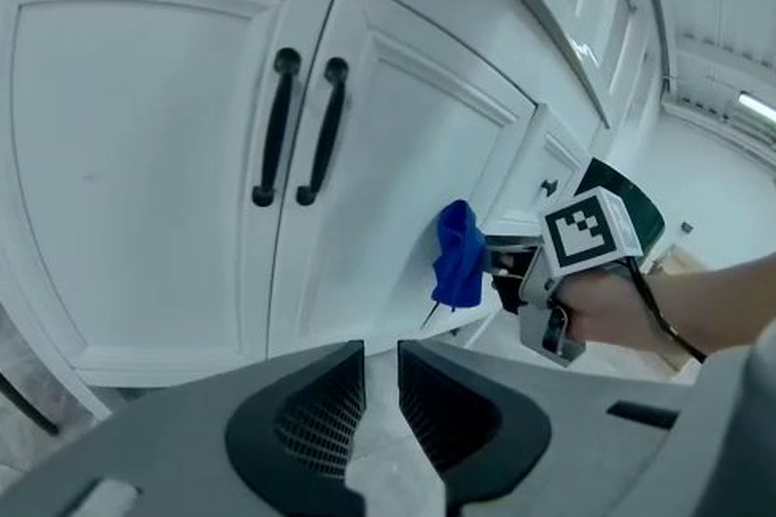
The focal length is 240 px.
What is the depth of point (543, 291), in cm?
19.6
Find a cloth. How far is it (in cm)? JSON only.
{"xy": [458, 252], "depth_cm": 29.3}
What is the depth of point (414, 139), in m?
0.233
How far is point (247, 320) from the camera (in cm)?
24.8
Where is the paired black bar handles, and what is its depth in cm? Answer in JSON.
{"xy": [277, 129], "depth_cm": 15.1}
